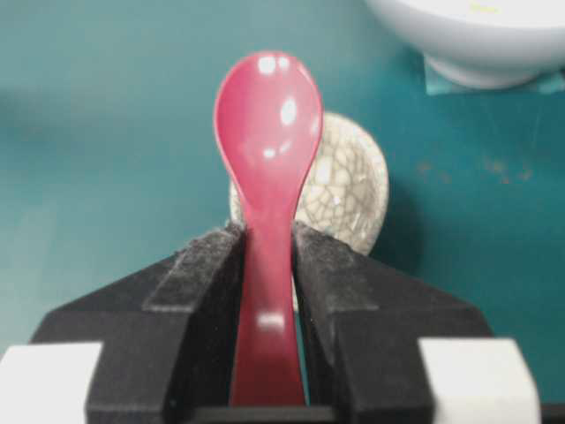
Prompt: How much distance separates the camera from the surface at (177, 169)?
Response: Around 27.1 centimeters

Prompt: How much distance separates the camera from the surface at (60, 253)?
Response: Around 25.0 centimeters

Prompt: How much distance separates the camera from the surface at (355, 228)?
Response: Around 22.4 centimeters

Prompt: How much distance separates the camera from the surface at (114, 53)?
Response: Around 32.3 centimeters

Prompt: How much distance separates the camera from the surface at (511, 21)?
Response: Around 20.4 centimeters

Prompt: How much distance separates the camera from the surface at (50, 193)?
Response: Around 27.0 centimeters

